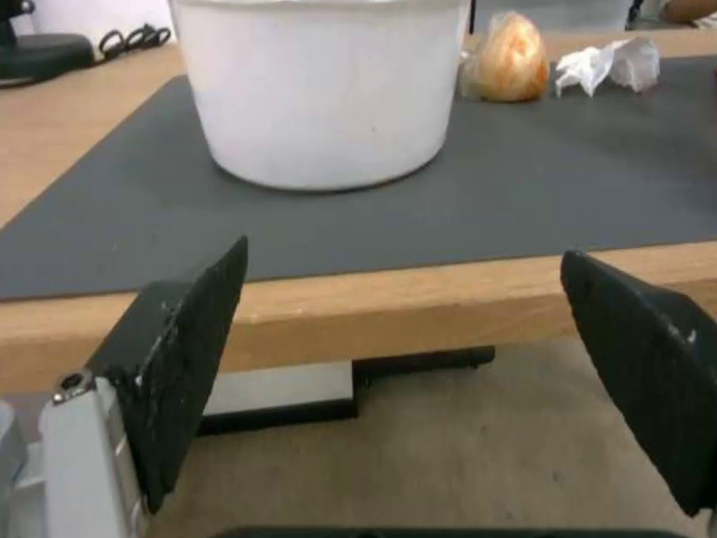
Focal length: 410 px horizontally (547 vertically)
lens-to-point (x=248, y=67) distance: 223 millimetres
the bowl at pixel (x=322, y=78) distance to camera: 220 millimetres
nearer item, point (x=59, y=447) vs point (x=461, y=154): point (x=59, y=447)
